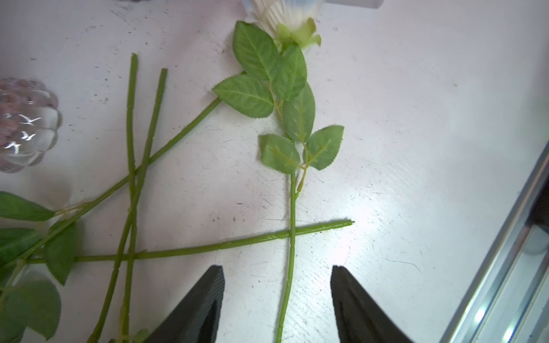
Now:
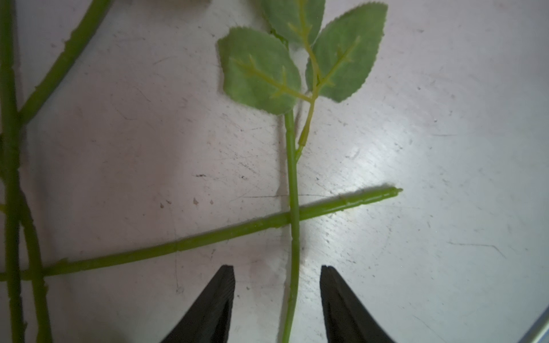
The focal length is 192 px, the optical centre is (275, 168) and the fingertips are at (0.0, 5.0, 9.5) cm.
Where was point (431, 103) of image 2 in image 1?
[369, 175]
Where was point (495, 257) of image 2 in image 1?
[415, 272]
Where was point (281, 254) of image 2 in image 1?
[282, 258]
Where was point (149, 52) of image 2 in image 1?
[222, 136]
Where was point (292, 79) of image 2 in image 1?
[295, 157]
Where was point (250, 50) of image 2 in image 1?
[276, 143]
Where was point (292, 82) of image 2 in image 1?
[295, 159]
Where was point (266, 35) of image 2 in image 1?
[284, 138]
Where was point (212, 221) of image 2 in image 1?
[242, 232]
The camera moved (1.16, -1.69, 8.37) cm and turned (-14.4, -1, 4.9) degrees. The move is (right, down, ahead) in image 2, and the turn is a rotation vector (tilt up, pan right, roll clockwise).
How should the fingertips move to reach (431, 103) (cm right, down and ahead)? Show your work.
In image 1: (369, 175)
Lens distortion: small
With the camera's turn undone = (369, 175) rotated by (14.4, 1, -4.9) degrees = (374, 117)
Parallax in x = 374 - 431 = -57 px
Pixels from centre = 374 - 275 = 99 px
Depth = (focal length * move right - pixels from centre * move ahead) / parallax = (192 * 1.16 - 99 * 8.37) / (-57) = (222.72 - 828.63) / (-57) = -605.91 / (-57) = 10.6 cm
Right of the camera: about 8.6 cm
Down from the camera: about -3.4 cm
From the fingertips = (right, down, depth) - fingertips = (8.6, -3.4, 10.6) - (0.0, 5.0, 9.5) = (8.6, -8.4, 1.1) cm
Between the fingers? no
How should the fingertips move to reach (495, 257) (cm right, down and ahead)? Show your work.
In image 1: (415, 272)
Lens distortion: small
With the camera's turn undone = (415, 272) rotated by (14.4, 1, -4.9) degrees = (413, 206)
Parallax in x = 413 - 495 = -82 px
Pixels from centre = 413 - 275 = 138 px
Depth = (focal length * move right - pixels from centre * move ahead) / parallax = (192 * 1.16 - 138 * 8.37) / (-82) = (222.72 - 1155.06) / (-82) = -932.34 / (-82) = 11.4 cm
Right of the camera: about 13.1 cm
Down from the camera: about 5.0 cm
From the fingertips = (right, down, depth) - fingertips = (13.1, 5.0, 11.4) - (0.0, 5.0, 9.5) = (13.1, 0.0, 1.9) cm
Between the fingers? no
